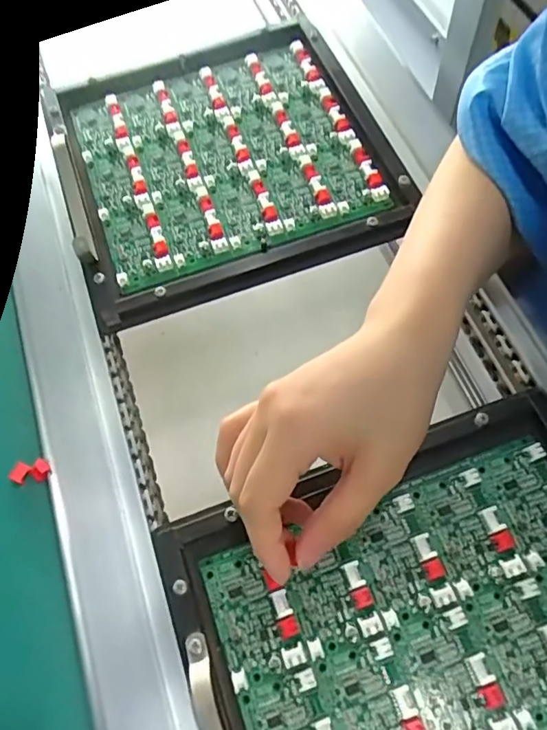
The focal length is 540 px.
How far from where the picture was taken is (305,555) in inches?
9.00

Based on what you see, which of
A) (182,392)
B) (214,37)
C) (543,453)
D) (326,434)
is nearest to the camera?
(326,434)

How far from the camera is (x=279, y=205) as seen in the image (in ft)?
1.183

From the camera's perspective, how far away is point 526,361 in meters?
0.323

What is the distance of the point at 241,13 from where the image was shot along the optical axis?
490mm

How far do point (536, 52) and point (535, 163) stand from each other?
50 mm

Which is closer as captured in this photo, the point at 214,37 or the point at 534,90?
the point at 534,90

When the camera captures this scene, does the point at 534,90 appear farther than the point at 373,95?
No

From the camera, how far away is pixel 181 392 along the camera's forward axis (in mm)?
428

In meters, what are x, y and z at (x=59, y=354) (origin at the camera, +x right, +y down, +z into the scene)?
(-0.127, -0.006, 0.321)

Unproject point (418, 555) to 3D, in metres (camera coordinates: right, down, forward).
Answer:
(0.075, 0.099, 0.280)

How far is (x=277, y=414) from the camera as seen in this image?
0.703ft

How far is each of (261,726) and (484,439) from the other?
0.184 metres

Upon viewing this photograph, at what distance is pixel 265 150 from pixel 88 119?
4.99 inches

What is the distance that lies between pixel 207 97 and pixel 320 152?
0.297ft

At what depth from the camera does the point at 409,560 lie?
11.05 inches

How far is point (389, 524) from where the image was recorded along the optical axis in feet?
0.943

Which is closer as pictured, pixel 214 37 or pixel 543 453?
pixel 543 453

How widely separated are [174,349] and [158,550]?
0.182m

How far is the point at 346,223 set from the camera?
355mm

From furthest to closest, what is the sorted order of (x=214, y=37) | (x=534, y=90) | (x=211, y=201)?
(x=214, y=37), (x=211, y=201), (x=534, y=90)

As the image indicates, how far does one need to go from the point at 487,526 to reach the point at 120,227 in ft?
0.934

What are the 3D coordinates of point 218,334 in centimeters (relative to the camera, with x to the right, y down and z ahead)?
(-4.3, -2.4, 42.5)
